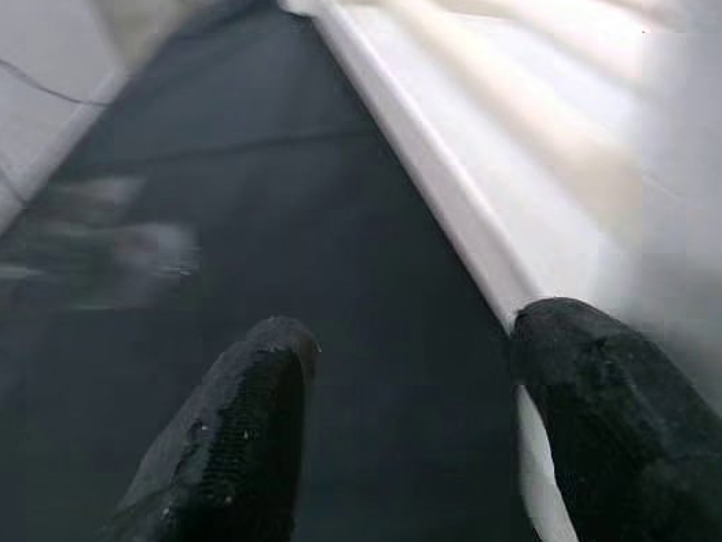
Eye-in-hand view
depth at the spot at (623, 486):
6.0 cm.
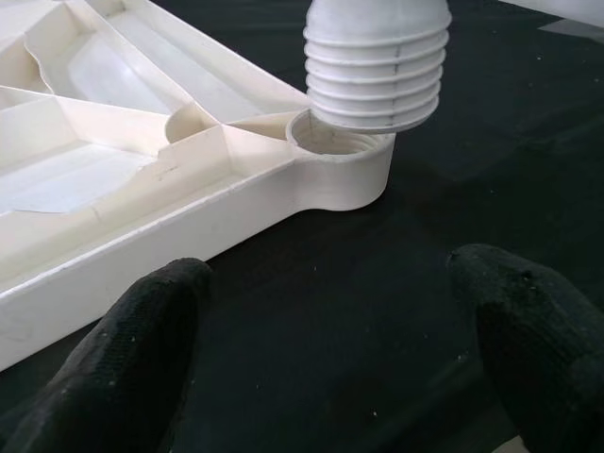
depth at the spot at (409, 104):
16.4 cm.
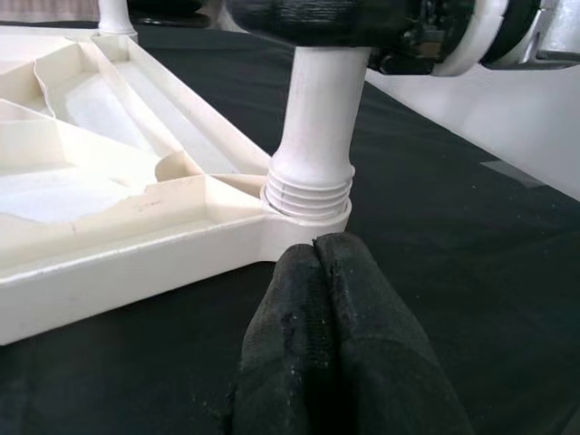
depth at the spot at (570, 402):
21.8 cm.
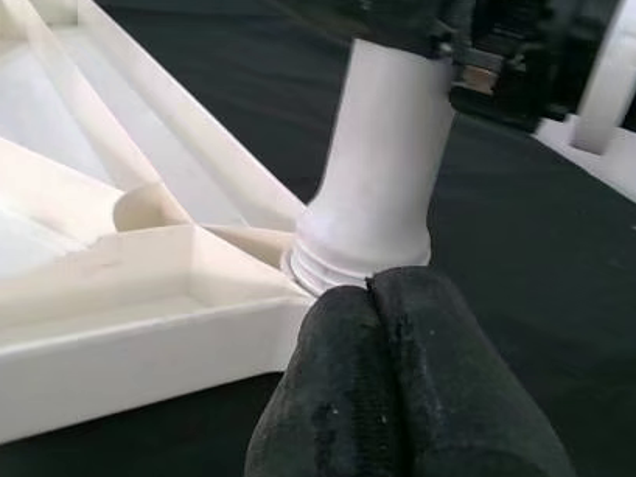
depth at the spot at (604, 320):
37.2 cm.
